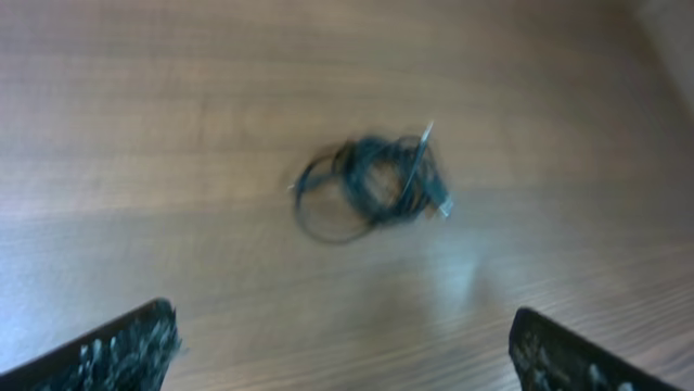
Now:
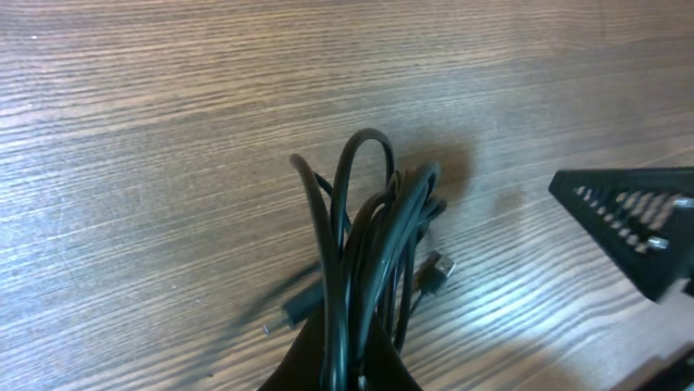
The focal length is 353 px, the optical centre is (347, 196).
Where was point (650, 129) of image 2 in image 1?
[621, 238]
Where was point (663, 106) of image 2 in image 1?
[626, 223]
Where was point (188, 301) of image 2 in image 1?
[324, 316]
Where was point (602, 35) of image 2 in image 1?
[571, 173]
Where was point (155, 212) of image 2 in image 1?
[310, 253]
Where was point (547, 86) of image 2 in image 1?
[540, 202]
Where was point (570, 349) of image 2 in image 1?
out of view
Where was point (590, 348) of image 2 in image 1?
out of view
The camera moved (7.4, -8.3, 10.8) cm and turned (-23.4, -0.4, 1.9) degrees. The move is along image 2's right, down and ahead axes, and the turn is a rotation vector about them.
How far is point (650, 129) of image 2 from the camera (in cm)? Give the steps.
In image 1: (621, 238)
Lens distortion: small
Without the rotation = (621, 238) rotated by (23.4, 0.4, -1.9) degrees = (635, 81)
Parallax in y = 81 - 129 = -48 px
Pixels from centre = 81 - 196 = -115 px
Depth = (focal length * move down - pixels from centre * move ahead) / parallax = (353 * (-8.3) - (-115) * 10.8) / (-48) = (-2929.9 - (-1242)) / (-48) = -1687.9 / (-48) = 35.2 cm
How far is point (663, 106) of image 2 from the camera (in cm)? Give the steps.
In image 1: (626, 223)
Lens distortion: small
Without the rotation = (626, 223) rotated by (23.4, 0.4, -1.9) degrees = (645, 64)
Parallax in y = 64 - 106 = -42 px
Pixels from centre = 64 - 196 = -132 px
Depth = (focal length * move down - pixels from centre * move ahead) / parallax = (353 * (-8.3) - (-132) * 10.8) / (-42) = (-2929.9 - (-1425.6)) / (-42) = -1504.3 / (-42) = 35.8 cm
